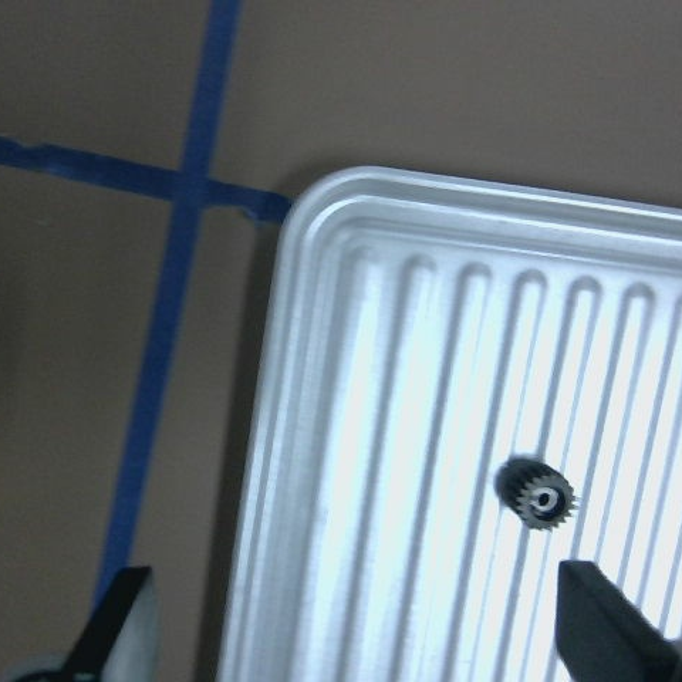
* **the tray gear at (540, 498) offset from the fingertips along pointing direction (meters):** 0.07
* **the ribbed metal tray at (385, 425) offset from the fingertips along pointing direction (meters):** 0.06
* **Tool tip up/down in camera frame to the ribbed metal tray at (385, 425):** up
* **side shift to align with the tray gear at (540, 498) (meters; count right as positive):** 0.07
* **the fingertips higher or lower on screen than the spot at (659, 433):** lower
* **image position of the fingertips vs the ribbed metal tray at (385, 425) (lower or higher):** lower
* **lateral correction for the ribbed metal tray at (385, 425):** right
